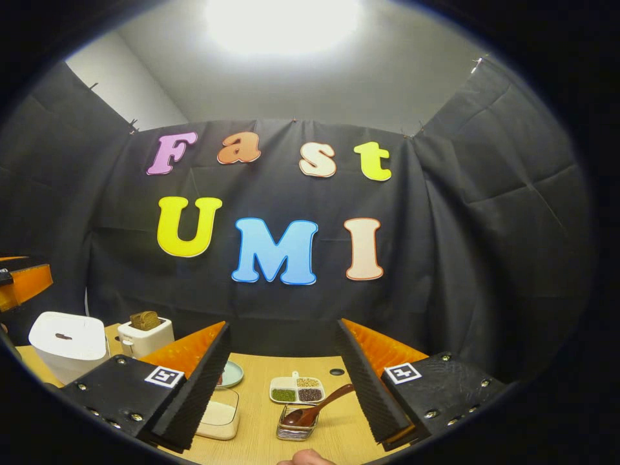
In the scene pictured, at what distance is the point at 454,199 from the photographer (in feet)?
2.588

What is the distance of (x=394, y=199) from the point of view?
3.254ft

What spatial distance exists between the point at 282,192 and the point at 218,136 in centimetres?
56.2

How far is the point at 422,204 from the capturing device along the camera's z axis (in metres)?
0.946

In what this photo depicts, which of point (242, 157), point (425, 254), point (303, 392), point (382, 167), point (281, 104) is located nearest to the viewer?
point (303, 392)

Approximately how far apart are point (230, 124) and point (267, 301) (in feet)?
3.689

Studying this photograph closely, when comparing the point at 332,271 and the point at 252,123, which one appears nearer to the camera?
the point at 332,271

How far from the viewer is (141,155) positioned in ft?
2.660

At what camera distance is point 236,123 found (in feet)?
3.392

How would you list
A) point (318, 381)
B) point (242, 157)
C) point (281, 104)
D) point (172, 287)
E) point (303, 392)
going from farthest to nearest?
1. point (281, 104)
2. point (242, 157)
3. point (172, 287)
4. point (318, 381)
5. point (303, 392)

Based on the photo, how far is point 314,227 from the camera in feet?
2.962

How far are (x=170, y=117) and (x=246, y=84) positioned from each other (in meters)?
1.046

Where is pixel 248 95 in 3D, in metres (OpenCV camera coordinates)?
(-0.638, -1.826, 1.834)

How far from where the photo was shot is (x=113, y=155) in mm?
734

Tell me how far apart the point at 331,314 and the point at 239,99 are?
2601 millimetres

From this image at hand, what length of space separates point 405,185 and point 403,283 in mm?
580

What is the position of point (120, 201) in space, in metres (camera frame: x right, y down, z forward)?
(-0.958, -0.194, 0.719)

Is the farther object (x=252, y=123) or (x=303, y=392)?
(x=252, y=123)

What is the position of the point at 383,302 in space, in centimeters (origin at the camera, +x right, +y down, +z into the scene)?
(34.2, 35.0, 84.6)

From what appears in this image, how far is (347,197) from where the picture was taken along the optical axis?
3.185 ft

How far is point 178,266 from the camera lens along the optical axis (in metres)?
0.750

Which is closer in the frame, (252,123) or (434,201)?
(434,201)

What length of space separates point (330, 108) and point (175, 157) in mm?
1981
